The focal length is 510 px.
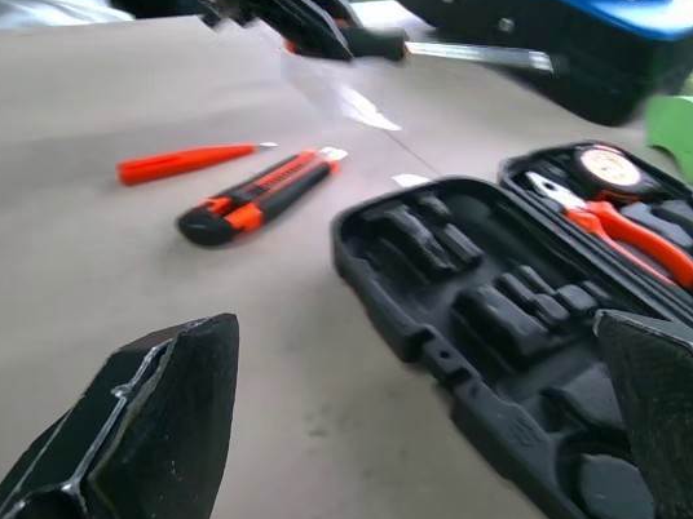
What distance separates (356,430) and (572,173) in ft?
0.899

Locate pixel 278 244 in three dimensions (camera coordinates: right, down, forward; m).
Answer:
(-0.045, -0.009, 0.339)

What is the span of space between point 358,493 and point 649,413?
0.545ft

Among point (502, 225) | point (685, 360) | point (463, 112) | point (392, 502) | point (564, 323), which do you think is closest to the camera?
point (685, 360)

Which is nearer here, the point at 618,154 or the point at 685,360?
the point at 685,360

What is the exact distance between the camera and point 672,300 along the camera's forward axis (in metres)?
0.299

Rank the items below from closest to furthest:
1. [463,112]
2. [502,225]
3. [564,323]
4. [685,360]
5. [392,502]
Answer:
[685,360]
[392,502]
[564,323]
[502,225]
[463,112]

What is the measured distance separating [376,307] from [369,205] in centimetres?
7.9

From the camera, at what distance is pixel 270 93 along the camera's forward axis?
0.500 meters

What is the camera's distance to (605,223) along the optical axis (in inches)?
14.02

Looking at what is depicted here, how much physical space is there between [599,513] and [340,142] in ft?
1.100

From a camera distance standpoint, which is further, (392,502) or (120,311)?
(120,311)

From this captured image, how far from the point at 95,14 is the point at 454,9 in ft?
2.207

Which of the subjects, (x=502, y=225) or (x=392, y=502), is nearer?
(x=392, y=502)

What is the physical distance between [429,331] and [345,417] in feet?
0.202

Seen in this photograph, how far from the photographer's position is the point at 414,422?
0.815 ft

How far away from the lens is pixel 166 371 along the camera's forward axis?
69mm

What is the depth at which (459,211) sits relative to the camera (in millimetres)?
352

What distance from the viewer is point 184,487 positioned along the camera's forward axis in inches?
2.80

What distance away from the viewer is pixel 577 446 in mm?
228

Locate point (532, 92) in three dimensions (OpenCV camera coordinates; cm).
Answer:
(20.5, -18.5, 56.0)

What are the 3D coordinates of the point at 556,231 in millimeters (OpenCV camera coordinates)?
(138, -18, 331)

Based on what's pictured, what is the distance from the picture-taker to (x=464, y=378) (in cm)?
24.8
